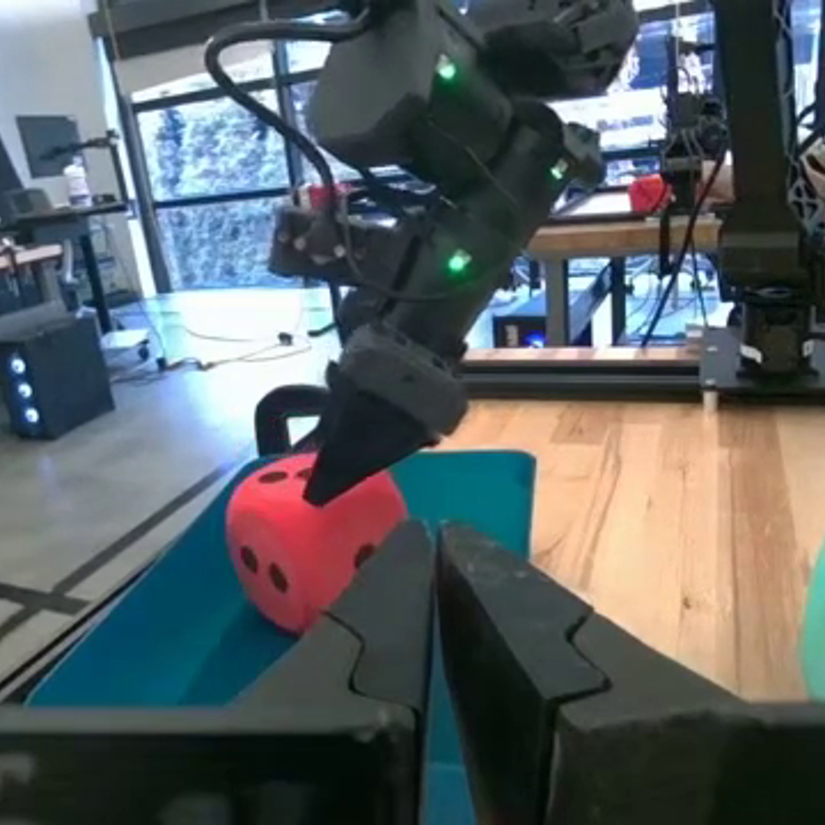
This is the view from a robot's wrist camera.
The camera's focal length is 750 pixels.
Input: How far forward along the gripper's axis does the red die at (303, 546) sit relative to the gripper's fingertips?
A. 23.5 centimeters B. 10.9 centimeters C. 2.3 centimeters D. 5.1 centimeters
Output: A
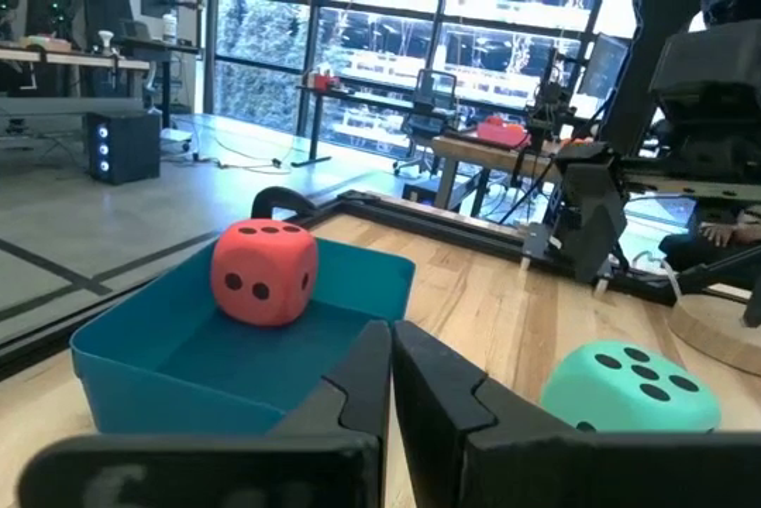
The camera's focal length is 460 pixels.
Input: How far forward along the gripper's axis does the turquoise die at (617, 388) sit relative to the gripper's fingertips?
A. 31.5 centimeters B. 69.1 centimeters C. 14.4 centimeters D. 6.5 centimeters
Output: C
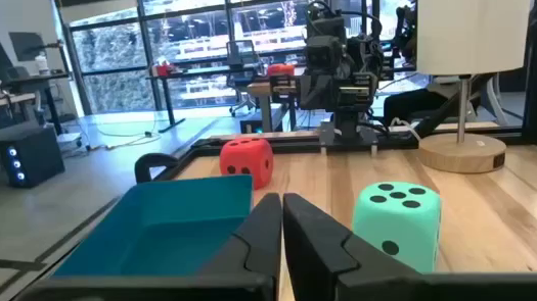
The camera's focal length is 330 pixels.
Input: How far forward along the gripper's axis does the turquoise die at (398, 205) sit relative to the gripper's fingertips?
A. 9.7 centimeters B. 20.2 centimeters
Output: B
